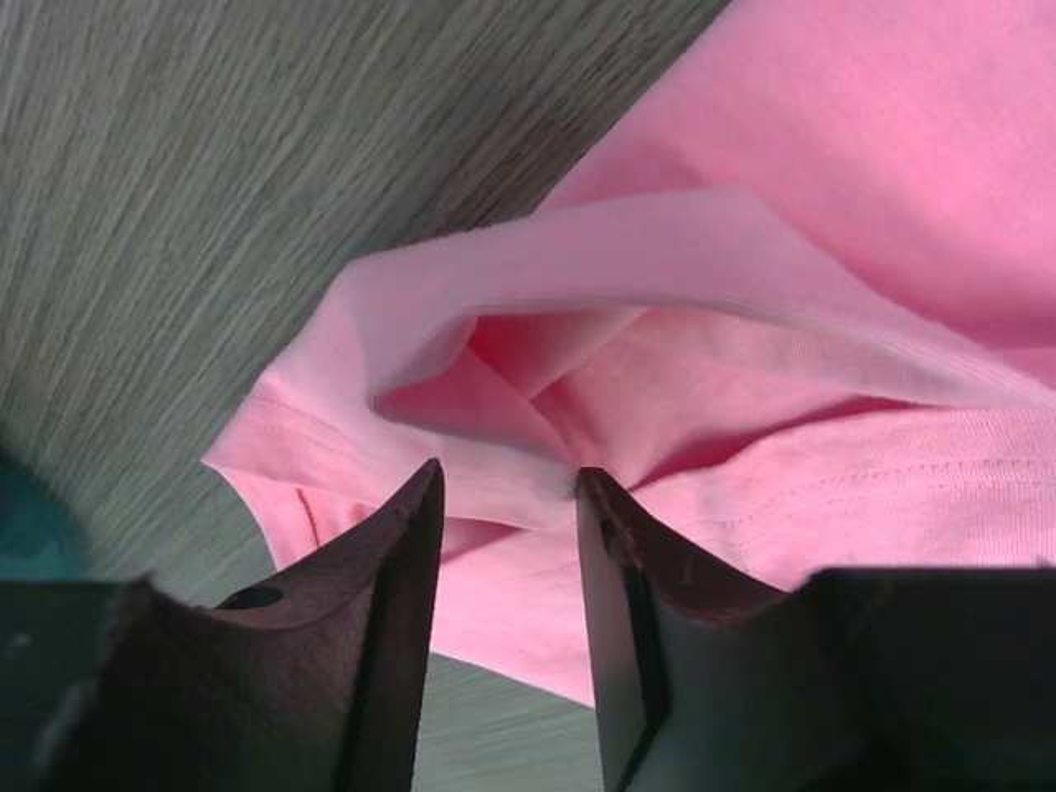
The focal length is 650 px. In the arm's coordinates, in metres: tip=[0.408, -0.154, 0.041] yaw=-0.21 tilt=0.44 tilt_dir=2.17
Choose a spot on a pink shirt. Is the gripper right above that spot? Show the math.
Pink shirt: at (792, 165)
Going straight down, the gripper lands at: (517, 473)
Offset right in the image ≈ 0.047 m
Offset up in the image ≈ 0.069 m
Image right, in the arm's axes = (cos(yaw), sin(yaw)) = (cos(-0.21), sin(-0.21)) = (0.978, -0.208)
Image up, in the arm's axes = (-sin(yaw), cos(yaw)) = (0.208, 0.978)
Move = offset right × image right + offset up × image up = 0.047 × (0.978, -0.208) + 0.069 × (0.208, 0.978) = (0.060, 0.058) m
New position = tip + move = (0.408, -0.154) + (0.060, 0.058) = (0.468, -0.096) m
Distance to move = √(0.060² + 0.058²) = 0.083 m
Lined up (within 0.02 m)? 0.083 ≥ 0.02, so no
